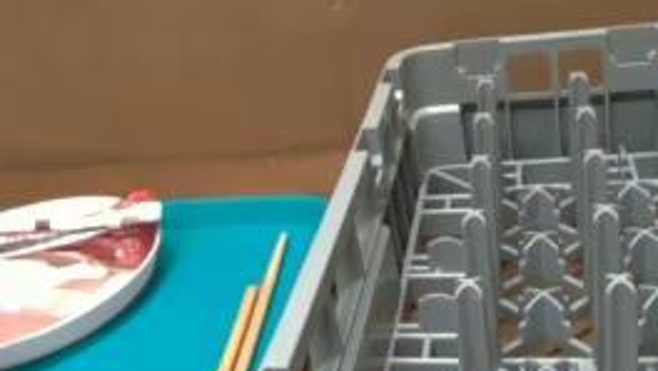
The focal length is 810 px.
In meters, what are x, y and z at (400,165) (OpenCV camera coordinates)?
(0.041, -0.012, 0.466)

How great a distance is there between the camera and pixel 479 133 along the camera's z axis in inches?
20.31

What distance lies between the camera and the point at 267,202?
55.3cm

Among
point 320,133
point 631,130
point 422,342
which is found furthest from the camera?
point 320,133

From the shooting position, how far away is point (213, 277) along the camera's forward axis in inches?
19.78

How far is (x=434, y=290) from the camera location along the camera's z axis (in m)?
0.432

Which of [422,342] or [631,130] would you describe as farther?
[631,130]

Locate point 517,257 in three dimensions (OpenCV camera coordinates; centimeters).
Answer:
(10.3, 3.9, 44.0)

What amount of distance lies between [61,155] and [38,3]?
0.138 metres

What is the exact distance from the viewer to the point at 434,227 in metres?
0.492

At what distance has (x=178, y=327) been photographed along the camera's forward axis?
1.502 ft

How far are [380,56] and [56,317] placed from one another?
0.303 m

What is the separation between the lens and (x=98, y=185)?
672 mm

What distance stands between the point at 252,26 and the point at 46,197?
0.222 meters

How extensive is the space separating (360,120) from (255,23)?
11.1 cm

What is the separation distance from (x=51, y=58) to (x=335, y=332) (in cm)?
47.3

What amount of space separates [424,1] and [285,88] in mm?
132

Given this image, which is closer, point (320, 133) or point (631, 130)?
point (631, 130)

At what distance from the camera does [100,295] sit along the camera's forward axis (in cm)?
46.9

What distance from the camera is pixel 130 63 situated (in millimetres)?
668

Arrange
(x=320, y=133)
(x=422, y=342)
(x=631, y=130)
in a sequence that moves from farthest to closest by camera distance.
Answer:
(x=320, y=133) > (x=631, y=130) > (x=422, y=342)

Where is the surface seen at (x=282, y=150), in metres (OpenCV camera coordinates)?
(-0.037, -0.029, 0.669)
